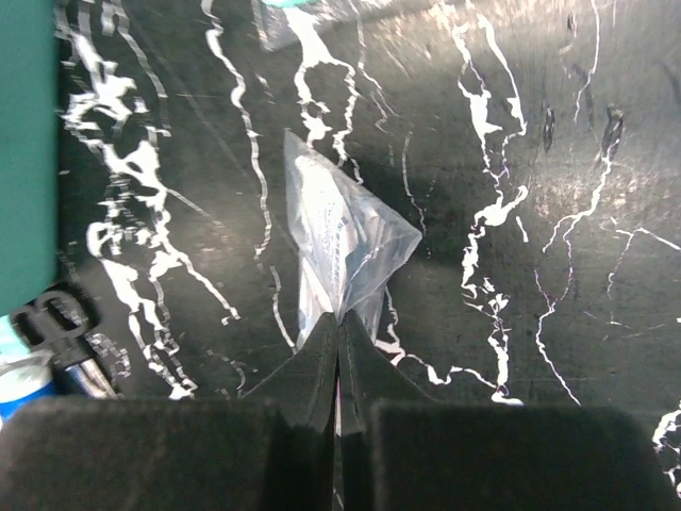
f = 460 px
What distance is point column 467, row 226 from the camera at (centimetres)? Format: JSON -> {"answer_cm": 19.0}
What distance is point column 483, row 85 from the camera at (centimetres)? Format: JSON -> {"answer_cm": 16.9}
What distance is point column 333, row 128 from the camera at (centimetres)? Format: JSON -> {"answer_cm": 18.9}
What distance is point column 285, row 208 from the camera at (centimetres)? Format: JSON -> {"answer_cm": 20.8}
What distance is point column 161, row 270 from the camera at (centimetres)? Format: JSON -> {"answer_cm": 24.0}
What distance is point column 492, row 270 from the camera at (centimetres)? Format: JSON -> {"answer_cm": 19.4}
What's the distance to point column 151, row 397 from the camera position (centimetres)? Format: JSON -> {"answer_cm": 27.9}
